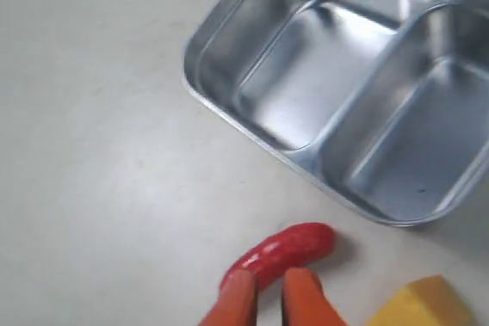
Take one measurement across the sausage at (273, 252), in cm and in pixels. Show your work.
Actual size ≈ 2.5 cm
Opposite edges: (266, 238), (283, 271)
Apparent size = √((283 − 266)² + (271 − 238)²) = 37 px
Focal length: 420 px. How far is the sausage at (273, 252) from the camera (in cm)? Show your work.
Distance from the camera = focal length × actual size ÷ apparent size = 420 × 2.5 ÷ 37 = 28.4 cm
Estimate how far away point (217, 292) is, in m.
0.317
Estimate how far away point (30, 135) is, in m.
0.456
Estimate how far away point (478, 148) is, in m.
0.276
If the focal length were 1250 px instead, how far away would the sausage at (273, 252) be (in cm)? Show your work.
Distance from the camera = focal length × actual size ÷ apparent size = 1250 × 2.5 ÷ 37 = 84.5 cm
